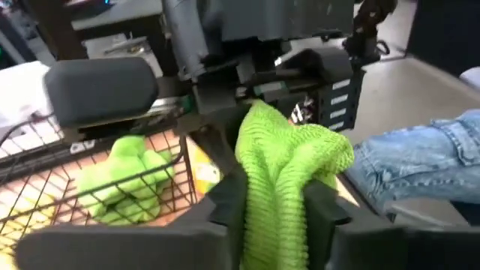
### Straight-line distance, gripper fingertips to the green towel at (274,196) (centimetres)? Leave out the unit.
2.1

